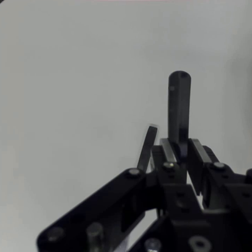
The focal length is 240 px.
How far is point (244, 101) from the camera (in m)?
0.256
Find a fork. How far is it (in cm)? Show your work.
Position in the image: (179, 101)
Edge pixels: (176, 144), (180, 71)
Apparent size = √((180 − 176)² + (144 − 71)²) = 73 px
True size ≈ 5.1 cm
Distance from the camera = focal length × true size / apparent size = 240 × 5.1 / 73 = 16.8 cm
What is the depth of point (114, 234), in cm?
10.0
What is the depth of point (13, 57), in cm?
28.6
